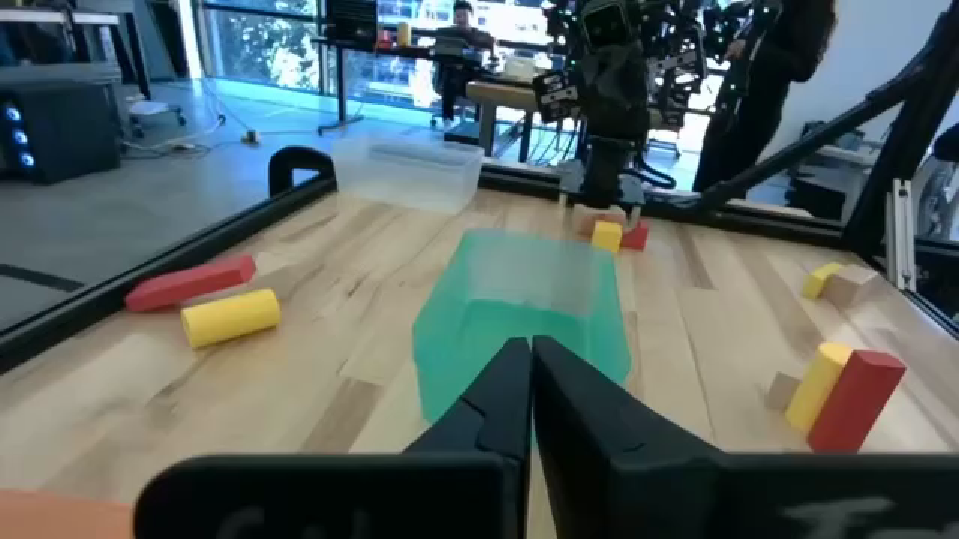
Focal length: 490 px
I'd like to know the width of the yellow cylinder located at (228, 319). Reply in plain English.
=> Something like 28 mm.
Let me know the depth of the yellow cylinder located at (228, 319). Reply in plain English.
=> Approximately 345 mm.
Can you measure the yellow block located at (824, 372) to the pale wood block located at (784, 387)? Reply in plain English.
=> Around 38 mm, point to point.
